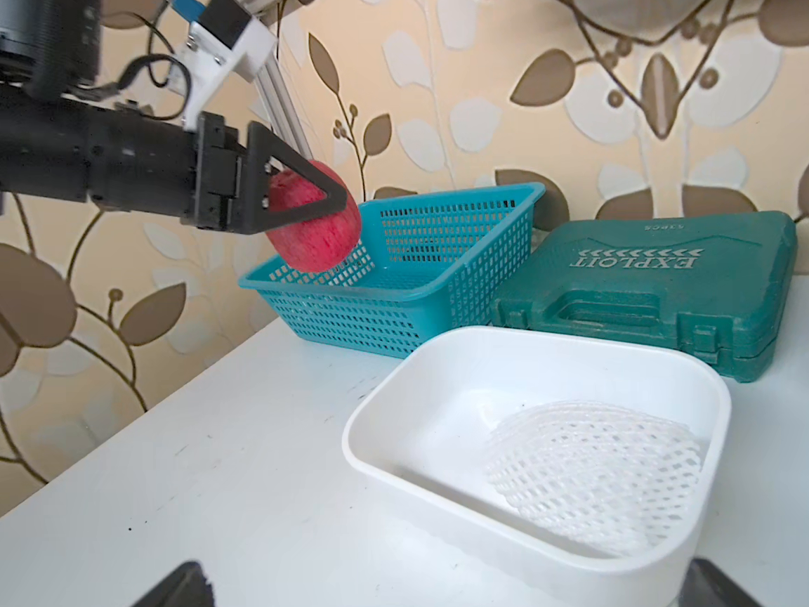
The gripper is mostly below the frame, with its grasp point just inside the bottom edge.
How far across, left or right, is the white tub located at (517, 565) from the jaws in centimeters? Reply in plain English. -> The lateral move that lines the hand up with the white tub located at (517, 565) is 4.5cm right.
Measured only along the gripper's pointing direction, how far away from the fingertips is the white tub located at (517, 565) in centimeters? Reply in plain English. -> The remaining forward travel before the fingers are even with the white tub located at (517, 565) is 12.0cm.
